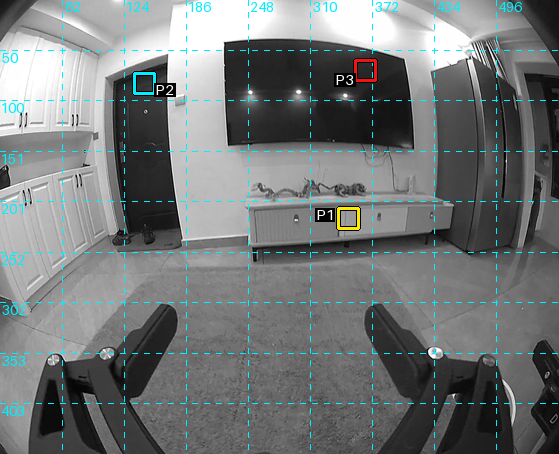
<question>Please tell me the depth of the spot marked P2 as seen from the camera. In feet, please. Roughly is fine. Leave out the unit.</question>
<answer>6</answer>
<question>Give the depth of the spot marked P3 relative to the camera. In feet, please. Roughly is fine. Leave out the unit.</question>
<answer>5</answer>
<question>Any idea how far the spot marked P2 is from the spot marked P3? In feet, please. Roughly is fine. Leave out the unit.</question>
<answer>7</answer>
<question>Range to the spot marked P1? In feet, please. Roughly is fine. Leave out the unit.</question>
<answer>5</answer>
